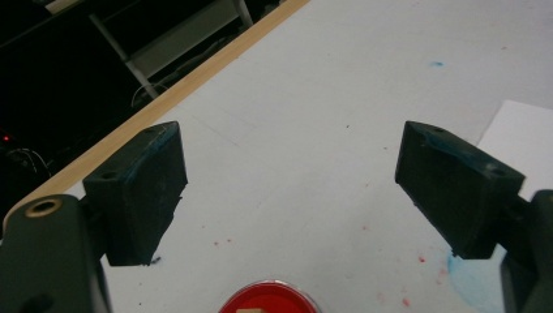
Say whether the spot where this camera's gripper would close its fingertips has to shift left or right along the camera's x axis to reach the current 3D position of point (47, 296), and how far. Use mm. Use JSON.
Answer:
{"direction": "left", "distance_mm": 42}

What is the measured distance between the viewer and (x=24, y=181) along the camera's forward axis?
1472 millimetres

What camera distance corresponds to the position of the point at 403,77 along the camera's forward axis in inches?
11.58

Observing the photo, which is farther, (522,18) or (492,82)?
(522,18)

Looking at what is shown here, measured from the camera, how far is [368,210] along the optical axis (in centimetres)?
21.5

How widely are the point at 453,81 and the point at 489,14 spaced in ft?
0.395

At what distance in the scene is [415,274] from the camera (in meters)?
0.179

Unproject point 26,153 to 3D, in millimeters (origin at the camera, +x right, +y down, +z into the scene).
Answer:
(-1320, -19, 1482)

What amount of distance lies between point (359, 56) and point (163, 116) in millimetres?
273

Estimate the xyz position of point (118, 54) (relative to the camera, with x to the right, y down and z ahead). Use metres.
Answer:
(-0.832, -0.539, 1.474)

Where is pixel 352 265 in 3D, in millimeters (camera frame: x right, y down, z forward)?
(52, 75, 194)

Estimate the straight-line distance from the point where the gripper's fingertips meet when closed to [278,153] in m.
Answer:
0.175

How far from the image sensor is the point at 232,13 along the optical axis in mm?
1774

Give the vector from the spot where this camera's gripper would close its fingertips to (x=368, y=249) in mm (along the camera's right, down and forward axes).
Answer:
(59, 70, 90)

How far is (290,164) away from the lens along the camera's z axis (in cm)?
26.8

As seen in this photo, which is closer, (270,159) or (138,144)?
(138,144)

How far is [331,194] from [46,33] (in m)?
1.102

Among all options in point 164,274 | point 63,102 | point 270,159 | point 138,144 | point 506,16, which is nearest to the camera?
point 138,144

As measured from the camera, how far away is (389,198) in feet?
0.708

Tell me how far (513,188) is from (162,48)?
180.1 cm

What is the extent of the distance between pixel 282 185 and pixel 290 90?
13.8 cm

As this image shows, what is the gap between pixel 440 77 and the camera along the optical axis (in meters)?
0.277

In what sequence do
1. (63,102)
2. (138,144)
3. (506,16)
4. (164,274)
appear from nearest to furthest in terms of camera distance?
(138,144) < (164,274) < (506,16) < (63,102)

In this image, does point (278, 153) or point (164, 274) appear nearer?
point (164, 274)

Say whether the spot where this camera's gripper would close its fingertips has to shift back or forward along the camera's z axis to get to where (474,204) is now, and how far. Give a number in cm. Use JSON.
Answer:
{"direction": "back", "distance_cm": 3.6}

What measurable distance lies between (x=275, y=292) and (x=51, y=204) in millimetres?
150

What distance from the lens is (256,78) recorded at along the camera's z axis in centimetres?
38.4
